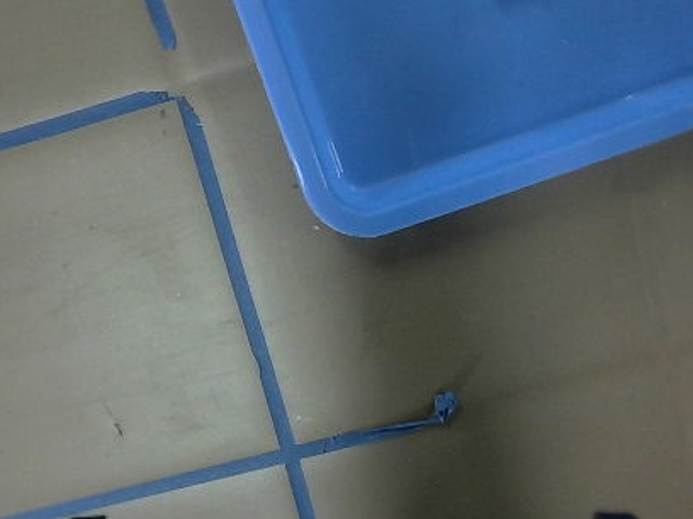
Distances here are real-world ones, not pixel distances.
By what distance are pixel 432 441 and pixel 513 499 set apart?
66 mm

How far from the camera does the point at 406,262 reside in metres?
0.480

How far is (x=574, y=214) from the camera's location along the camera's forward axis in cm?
47.6

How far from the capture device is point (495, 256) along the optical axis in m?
0.481

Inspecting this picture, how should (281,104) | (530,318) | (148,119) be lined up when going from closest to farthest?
(281,104) → (148,119) → (530,318)

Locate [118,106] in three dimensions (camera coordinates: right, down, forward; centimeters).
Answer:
(-13.5, -9.1, 45.4)

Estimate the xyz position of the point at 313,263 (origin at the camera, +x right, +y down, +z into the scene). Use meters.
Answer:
(-0.020, 0.003, 0.479)

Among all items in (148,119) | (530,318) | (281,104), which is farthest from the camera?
(530,318)

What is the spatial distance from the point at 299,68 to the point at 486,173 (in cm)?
12.2

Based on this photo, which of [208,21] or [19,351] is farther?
[19,351]

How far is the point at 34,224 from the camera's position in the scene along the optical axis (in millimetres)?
468

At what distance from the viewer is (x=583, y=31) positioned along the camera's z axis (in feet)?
1.485

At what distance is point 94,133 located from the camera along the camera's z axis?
0.457 metres

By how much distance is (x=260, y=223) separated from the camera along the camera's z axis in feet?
1.550

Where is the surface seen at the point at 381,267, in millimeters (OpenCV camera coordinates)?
(21, 5, 480)

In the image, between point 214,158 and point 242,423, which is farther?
point 242,423

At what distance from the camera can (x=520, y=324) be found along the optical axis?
0.491 metres

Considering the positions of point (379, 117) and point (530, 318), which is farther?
point (530, 318)

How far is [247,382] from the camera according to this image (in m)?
0.494

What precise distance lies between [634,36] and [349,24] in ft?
0.532

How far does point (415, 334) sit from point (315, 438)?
0.093 m

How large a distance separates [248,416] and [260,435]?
0.048ft

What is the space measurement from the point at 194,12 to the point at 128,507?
317 millimetres
